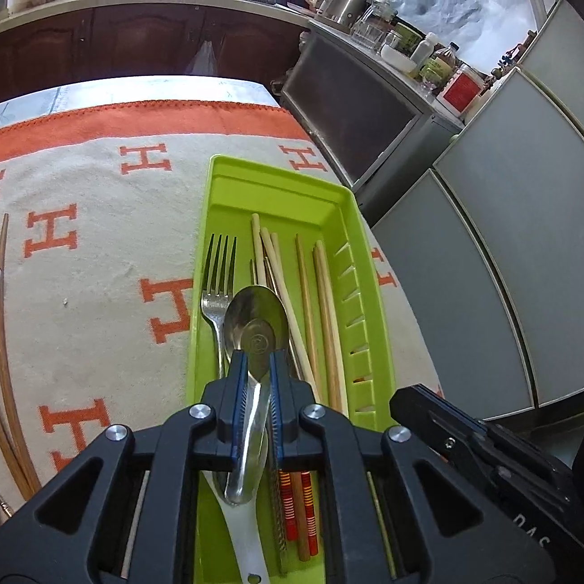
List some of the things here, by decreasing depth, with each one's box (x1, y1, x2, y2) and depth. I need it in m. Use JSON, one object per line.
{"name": "plastic bag", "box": [186, 40, 217, 76], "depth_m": 0.700}
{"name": "green plastic tray", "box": [186, 155, 395, 584], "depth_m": 0.222}
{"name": "wooden chopstick", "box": [252, 213, 267, 287], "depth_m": 0.198}
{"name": "wooden chopstick", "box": [295, 234, 325, 403], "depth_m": 0.184}
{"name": "metal fork", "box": [201, 234, 236, 378], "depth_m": 0.178}
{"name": "wooden chopstick", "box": [314, 240, 349, 417], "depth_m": 0.173}
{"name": "wooden chopstick", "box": [261, 227, 318, 400], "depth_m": 0.166}

